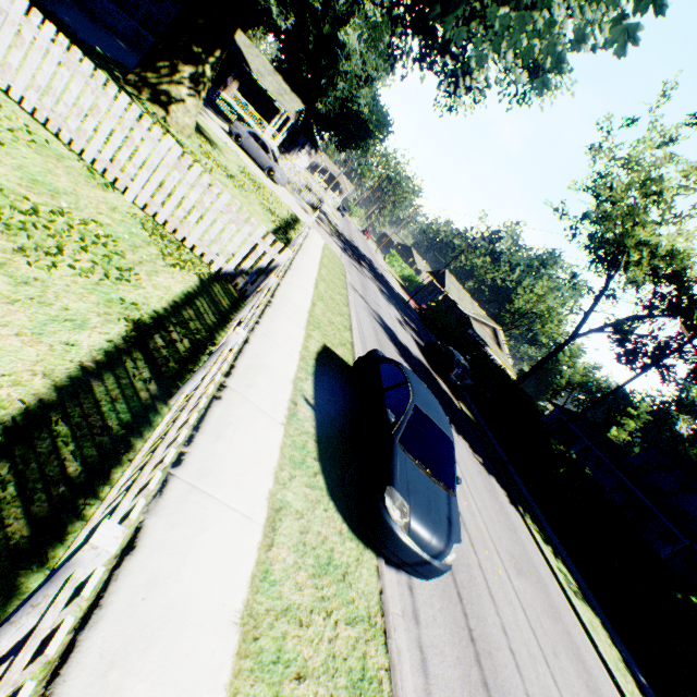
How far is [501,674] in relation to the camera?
17.8 ft

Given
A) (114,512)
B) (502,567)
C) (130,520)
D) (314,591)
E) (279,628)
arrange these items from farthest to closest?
1. (502,567)
2. (314,591)
3. (279,628)
4. (114,512)
5. (130,520)

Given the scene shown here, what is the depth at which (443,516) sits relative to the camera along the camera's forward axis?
528cm

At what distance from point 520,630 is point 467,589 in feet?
5.47

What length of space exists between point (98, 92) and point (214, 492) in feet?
23.5

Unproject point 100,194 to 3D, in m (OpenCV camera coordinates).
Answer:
(-4.45, -2.77, 6.27)

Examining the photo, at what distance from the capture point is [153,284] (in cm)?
557

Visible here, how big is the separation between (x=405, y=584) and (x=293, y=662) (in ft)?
8.57

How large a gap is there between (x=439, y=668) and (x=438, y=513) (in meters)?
1.83

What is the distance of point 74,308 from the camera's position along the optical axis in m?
4.08

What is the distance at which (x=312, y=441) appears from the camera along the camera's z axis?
5.71 metres

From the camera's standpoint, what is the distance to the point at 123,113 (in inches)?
247

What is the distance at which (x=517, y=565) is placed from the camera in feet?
30.2

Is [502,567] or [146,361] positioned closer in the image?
[146,361]

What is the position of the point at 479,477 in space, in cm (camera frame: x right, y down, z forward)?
(466, 459, 1238)

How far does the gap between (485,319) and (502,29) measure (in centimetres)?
4790

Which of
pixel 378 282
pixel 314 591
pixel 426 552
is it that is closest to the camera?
pixel 314 591

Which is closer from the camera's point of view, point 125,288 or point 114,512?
point 114,512

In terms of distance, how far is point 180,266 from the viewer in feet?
21.7

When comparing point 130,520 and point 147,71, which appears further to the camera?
point 147,71

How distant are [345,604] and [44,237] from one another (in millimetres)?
5789

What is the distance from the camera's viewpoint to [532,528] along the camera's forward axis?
12539mm

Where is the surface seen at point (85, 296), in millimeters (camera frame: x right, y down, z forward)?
(-3269, -643, 4332)
